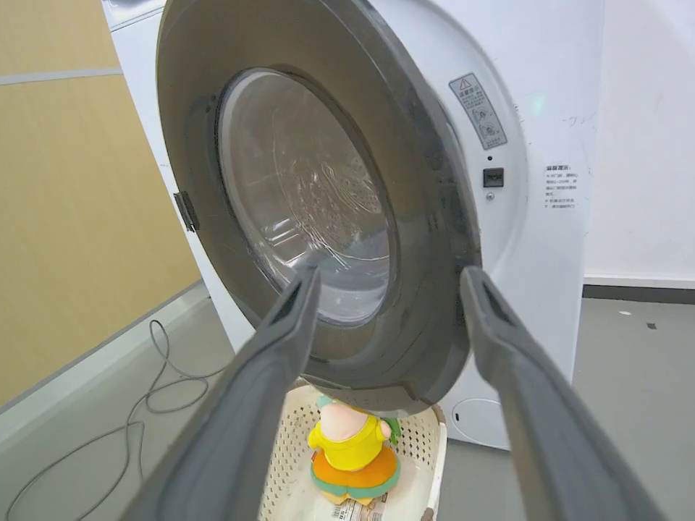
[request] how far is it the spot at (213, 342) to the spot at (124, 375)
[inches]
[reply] 9.9 in
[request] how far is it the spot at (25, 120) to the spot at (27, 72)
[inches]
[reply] 4.5 in
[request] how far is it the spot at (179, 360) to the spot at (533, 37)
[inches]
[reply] 44.3 in
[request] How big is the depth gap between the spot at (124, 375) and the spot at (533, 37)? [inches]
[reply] 30.0 in
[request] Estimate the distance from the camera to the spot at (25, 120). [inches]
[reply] 35.3 in
